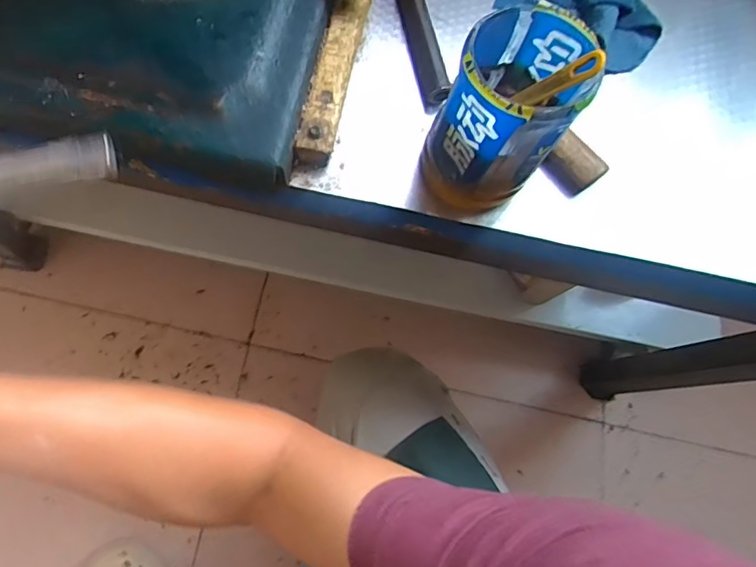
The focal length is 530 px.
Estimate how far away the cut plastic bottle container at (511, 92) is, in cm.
38.0
